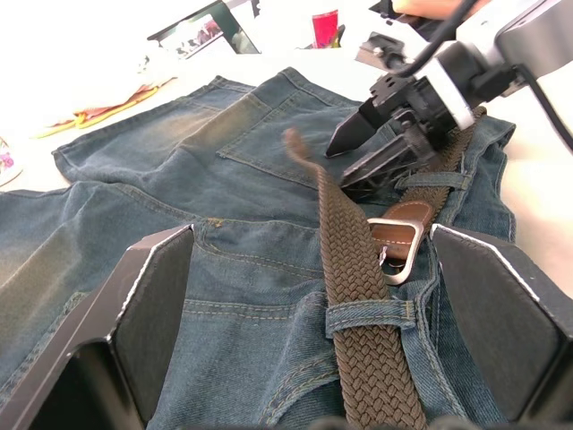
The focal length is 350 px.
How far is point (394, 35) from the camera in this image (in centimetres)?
24.9

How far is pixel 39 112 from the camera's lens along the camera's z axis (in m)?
0.534

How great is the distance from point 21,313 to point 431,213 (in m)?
0.290

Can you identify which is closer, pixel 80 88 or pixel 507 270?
pixel 507 270

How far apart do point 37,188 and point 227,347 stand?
0.337 m

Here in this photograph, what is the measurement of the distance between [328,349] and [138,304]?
0.125 metres

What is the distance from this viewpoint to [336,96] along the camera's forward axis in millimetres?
436

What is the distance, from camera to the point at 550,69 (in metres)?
0.192

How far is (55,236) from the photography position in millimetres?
289

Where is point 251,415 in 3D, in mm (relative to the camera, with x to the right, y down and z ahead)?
(-17, 97, 170)

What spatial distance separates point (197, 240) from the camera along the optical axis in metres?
0.270

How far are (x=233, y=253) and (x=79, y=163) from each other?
0.271 m

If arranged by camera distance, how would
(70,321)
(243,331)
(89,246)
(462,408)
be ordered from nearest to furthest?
(70,321) → (462,408) → (243,331) → (89,246)

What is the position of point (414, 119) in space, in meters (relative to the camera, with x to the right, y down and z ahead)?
(0.086, -0.064, 0.235)

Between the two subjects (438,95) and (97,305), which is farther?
(438,95)

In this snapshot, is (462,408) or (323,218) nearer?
(462,408)

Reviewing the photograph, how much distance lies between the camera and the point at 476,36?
0.207 metres

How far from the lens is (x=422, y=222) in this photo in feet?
0.709

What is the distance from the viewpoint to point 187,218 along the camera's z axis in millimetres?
296

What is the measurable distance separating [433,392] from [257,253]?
141 millimetres

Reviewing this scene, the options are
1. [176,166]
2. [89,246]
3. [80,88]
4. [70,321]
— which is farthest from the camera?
[80,88]

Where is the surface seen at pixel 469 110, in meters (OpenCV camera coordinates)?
(0.109, -0.062, 0.208)

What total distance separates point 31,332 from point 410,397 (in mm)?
241
